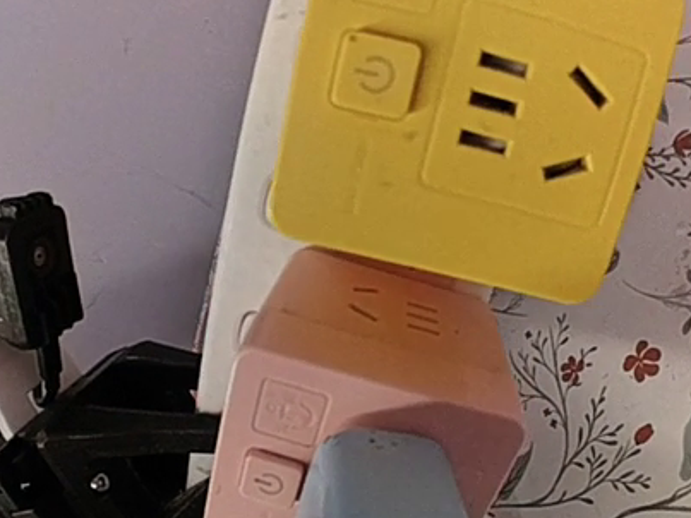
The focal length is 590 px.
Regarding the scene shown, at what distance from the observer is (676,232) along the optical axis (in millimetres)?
211

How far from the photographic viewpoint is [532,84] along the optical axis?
84 mm

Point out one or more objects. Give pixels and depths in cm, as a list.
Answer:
- pink cube socket (360,378): 10.4 cm

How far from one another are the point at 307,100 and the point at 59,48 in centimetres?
70.1

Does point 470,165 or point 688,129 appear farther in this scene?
point 688,129

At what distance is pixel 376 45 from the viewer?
82 millimetres

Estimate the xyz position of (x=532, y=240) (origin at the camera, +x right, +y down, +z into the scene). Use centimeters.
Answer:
(3.0, -0.3, 9.1)

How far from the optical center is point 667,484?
0.19m

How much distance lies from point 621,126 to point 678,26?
20mm

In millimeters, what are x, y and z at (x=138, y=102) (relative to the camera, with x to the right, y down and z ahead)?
(-266, -202, 702)

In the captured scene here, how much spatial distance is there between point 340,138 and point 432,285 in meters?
0.07

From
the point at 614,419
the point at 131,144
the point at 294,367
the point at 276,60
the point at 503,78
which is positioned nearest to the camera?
the point at 503,78

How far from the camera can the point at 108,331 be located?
69.4 centimetres

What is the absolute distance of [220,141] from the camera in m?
0.76

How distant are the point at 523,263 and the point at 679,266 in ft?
0.51

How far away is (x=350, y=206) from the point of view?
0.09 metres

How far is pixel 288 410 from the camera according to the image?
0.352 ft
